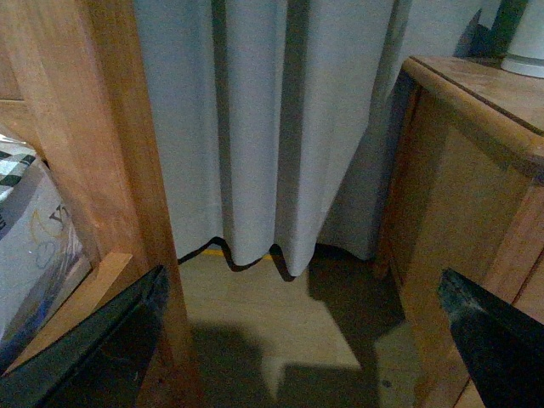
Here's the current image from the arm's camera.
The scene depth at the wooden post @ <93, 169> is 28.6 centimetres.
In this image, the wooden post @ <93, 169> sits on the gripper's left.
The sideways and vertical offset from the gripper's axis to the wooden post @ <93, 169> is 15.9 centimetres to the left and 4.5 centimetres down.
